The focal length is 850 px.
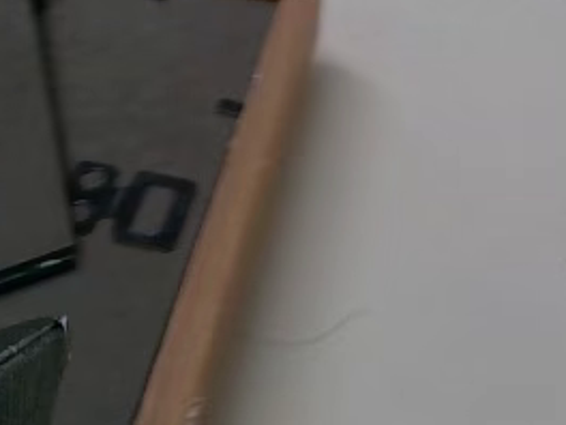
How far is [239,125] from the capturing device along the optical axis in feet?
0.64

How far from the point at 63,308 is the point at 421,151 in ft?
0.33

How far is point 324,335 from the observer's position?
0.18m

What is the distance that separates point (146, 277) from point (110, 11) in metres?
0.08

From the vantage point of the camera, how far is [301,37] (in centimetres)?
21.5

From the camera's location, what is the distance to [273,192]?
21.1 centimetres

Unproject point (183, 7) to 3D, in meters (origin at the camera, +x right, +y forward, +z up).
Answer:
(-0.026, 0.221, 0.053)

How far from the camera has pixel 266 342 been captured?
0.18m

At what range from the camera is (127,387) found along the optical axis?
15.5cm

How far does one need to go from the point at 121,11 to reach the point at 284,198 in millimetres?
65

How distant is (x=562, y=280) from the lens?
0.19m

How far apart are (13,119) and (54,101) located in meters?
0.01

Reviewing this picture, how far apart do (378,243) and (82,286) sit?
7.0 centimetres

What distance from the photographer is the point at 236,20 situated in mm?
218

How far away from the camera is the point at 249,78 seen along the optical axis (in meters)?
0.20

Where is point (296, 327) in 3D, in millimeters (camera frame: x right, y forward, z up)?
(3, 187, -25)

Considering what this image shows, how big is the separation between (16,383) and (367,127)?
0.504 ft

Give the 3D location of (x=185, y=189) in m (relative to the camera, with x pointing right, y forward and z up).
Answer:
(-0.021, 0.185, 0.005)
